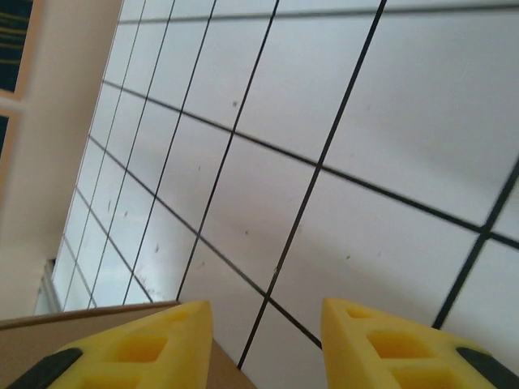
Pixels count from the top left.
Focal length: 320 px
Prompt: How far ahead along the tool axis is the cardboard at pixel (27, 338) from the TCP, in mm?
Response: Approx. 73 millimeters.

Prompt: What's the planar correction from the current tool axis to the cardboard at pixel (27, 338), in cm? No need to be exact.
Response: 15 centimeters to the left; 10 centimeters down.

